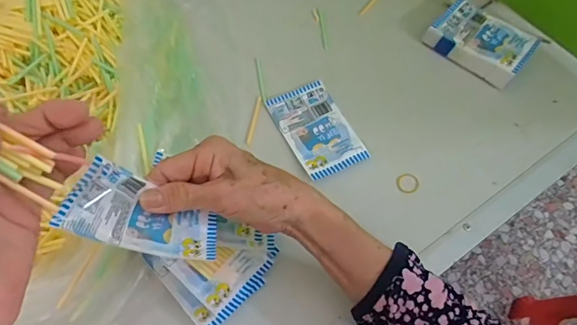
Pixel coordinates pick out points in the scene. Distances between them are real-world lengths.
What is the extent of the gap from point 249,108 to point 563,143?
32.8 cm

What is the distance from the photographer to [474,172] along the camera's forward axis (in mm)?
437

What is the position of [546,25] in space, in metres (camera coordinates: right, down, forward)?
(0.276, -0.146, 0.477)

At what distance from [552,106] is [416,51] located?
15.8 centimetres

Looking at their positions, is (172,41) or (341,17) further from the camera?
(341,17)

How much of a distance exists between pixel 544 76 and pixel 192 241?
0.415 meters

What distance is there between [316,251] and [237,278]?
78mm

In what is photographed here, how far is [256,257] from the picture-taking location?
38.3cm

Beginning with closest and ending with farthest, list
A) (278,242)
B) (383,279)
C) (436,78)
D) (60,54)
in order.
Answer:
(383,279)
(278,242)
(60,54)
(436,78)

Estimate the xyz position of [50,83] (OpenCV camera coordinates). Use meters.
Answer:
(-0.227, -0.075, 0.430)

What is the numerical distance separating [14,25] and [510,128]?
515 mm

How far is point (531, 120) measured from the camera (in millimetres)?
469

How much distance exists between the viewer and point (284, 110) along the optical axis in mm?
467

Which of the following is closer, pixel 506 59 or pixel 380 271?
pixel 380 271

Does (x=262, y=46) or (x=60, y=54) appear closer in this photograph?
(x=60, y=54)

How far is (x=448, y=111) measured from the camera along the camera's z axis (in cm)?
48.7

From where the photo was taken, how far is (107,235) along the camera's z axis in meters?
0.285

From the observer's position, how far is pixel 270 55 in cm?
50.5

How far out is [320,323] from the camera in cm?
37.2

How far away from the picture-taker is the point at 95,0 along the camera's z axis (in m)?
0.476

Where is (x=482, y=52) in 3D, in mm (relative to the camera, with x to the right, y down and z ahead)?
(209, -117, 478)

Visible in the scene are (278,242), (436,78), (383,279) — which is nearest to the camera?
(383,279)

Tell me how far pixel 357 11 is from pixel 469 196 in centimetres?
25.9
